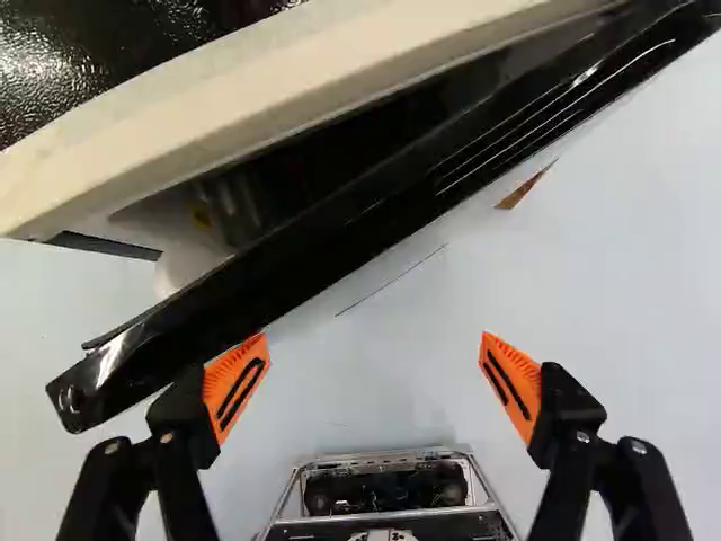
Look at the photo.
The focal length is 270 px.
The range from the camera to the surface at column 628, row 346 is 91.5 centimeters.
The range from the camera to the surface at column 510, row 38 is 15.9 centimeters.
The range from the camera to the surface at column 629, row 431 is 89.6 centimeters.
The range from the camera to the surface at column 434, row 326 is 93.2 centimeters.
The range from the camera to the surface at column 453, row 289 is 94.0 centimeters.
